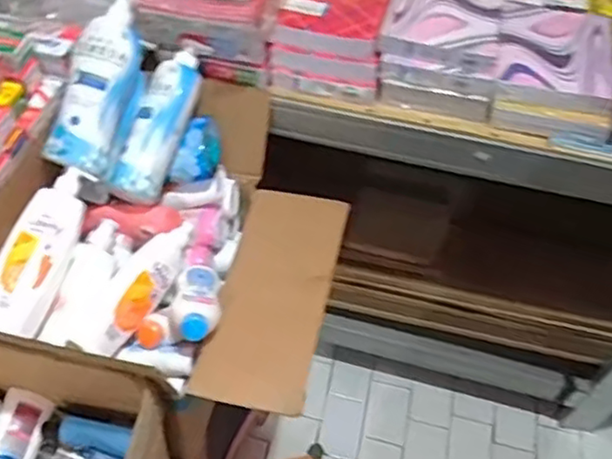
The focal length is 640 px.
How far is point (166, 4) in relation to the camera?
89.5cm

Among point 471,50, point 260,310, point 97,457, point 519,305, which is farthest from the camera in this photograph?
point 519,305

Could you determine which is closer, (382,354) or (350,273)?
(350,273)

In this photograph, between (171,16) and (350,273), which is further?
(350,273)

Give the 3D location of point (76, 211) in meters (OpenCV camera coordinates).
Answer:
(-0.295, -0.023, 0.808)

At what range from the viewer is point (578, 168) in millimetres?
966

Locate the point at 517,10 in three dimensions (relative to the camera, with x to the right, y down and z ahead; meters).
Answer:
(0.336, -0.349, 1.070)

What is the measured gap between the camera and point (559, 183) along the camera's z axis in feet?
3.26

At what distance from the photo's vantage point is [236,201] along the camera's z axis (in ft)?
3.44

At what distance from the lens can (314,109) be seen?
0.99 meters

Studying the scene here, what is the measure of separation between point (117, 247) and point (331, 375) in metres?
0.78

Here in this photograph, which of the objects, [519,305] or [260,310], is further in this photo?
[519,305]

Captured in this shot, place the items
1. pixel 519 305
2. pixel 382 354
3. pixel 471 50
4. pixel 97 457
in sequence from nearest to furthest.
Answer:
pixel 97 457
pixel 471 50
pixel 519 305
pixel 382 354

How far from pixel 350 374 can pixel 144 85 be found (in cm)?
89.9

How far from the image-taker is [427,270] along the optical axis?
129.8 cm

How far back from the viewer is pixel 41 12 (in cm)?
93.3

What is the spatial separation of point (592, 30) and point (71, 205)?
827 millimetres

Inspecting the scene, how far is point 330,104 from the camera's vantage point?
0.99 m

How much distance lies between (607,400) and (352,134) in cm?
88.4

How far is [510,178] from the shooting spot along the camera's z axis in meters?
1.01

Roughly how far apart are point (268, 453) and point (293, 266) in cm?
68.6

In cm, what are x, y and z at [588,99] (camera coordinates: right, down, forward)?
(39.2, -18.1, 94.0)

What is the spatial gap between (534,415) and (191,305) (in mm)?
1037
